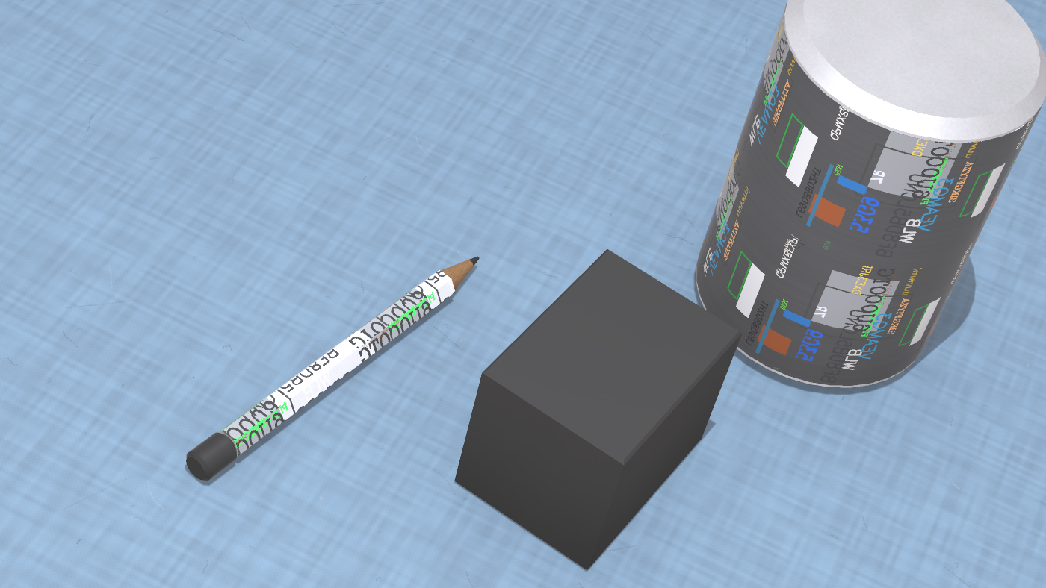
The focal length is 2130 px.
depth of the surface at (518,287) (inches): 25.0
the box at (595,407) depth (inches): 21.5
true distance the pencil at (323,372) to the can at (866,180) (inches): 6.2
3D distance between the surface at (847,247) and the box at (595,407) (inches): 3.6
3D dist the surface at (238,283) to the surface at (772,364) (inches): 6.2
